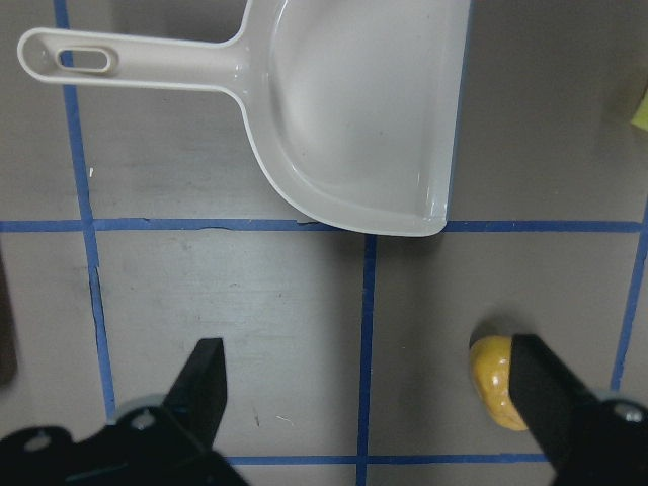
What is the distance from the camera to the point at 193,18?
0.369 m

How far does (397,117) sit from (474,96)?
68 mm

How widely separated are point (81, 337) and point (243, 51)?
0.924 ft

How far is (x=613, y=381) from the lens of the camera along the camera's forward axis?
42.7 centimetres

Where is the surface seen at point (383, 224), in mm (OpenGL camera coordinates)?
(44, 14, -374)

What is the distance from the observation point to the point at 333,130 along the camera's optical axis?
0.377 m

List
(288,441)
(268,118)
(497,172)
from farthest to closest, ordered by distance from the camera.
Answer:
(288,441), (497,172), (268,118)

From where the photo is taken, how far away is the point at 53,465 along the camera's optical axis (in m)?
0.086

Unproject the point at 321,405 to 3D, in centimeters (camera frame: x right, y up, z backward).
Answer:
(-0.6, -14.9, -42.7)

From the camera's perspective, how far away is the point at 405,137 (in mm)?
377

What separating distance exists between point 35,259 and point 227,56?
0.785 feet

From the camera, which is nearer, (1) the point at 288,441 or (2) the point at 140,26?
(2) the point at 140,26

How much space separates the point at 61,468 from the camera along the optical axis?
85 mm

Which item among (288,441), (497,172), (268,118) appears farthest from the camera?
(288,441)

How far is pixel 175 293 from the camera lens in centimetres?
40.7

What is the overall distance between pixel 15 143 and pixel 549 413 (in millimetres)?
428

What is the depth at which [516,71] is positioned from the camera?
0.381m

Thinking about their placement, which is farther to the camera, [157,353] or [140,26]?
[157,353]

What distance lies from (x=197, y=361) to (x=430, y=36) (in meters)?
0.322

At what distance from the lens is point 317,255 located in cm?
40.3

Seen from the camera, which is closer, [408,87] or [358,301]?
[408,87]

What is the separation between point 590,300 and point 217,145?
35.1 cm

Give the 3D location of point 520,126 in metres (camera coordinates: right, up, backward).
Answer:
(0.160, 0.096, -0.388)
